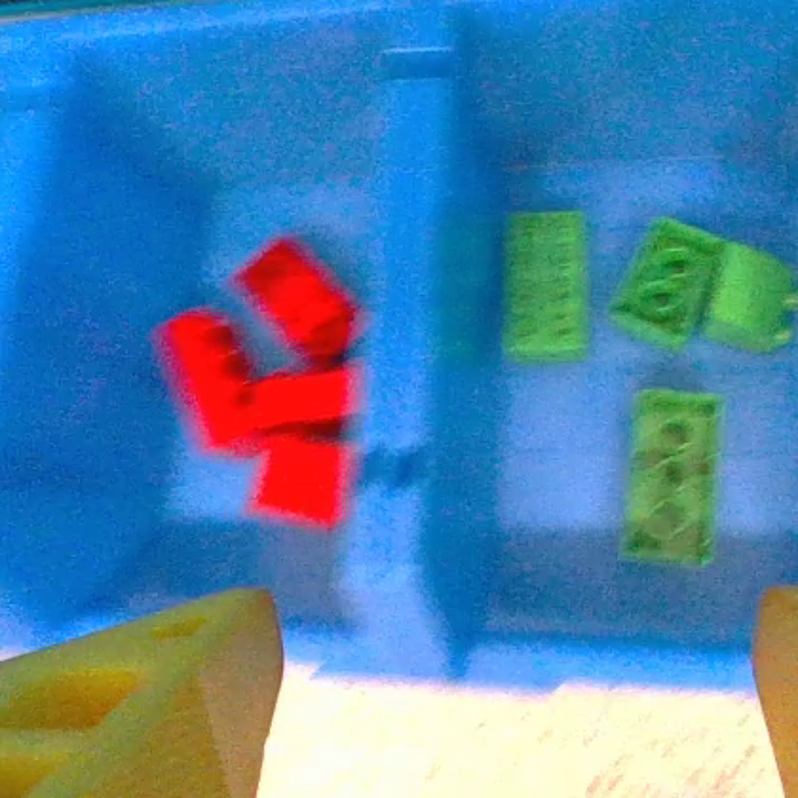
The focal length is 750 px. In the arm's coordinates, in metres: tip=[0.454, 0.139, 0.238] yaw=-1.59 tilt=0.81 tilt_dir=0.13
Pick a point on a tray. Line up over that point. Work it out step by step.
Tray: pixel (409, 458)
Going straight down, the gripper lands at: (601, 615)
Offset right in the image ≈ -0.047 m
Offset up in the image ≈ 0.044 m
Image right, in the arm's axes = (cos(yaw), sin(yaw)) = (cos(-1.59), sin(-1.59)) = (-0.019, -1.000)
Image up, in the arm's axes = (-sin(yaw), cos(yaw)) = (1.000, -0.019)
Move = offset right * image right + offset up * image up = -0.047 * (-0.019, -1.000) + 0.044 * (1.000, -0.019) = (0.045, 0.046) m
Goal = tip + move = (0.454, 0.139) + (0.045, 0.046) = (0.499, 0.185) m
Distance to move = sqrt(0.045^2 + 0.046^2) = 0.064 m
Already lined up (within 0.02 m)? 0.064 >= 0.02, so no
